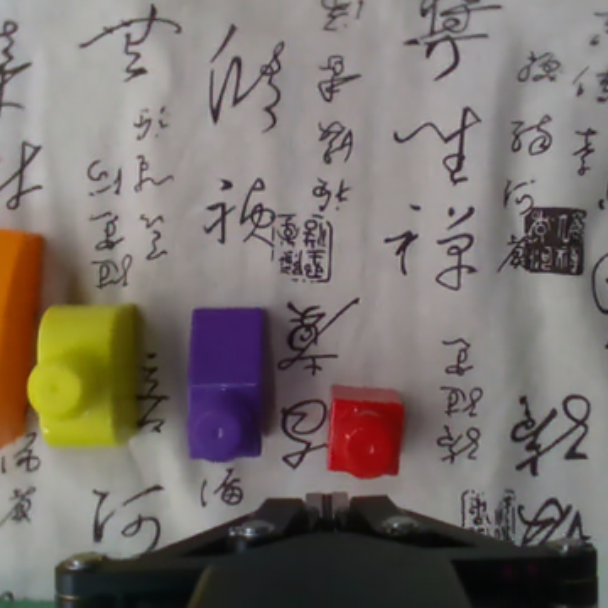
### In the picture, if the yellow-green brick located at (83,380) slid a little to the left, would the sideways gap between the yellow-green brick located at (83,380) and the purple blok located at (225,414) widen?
yes

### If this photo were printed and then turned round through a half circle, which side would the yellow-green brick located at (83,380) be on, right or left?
right

